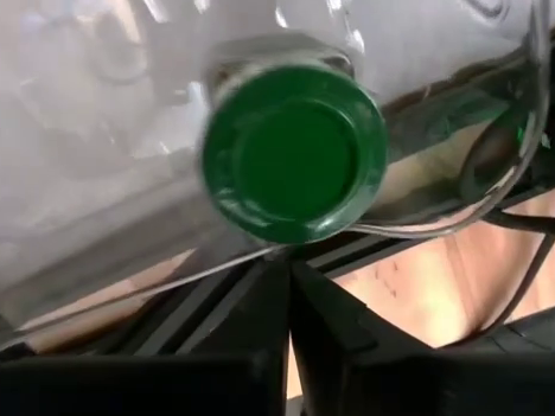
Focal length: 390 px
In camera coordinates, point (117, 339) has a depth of 25.4 cm.
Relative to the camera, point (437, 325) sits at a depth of 28.2 cm.
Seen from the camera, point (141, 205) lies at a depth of 21.5 cm.
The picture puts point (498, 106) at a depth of 20.0 cm.
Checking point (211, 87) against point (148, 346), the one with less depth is point (211, 87).
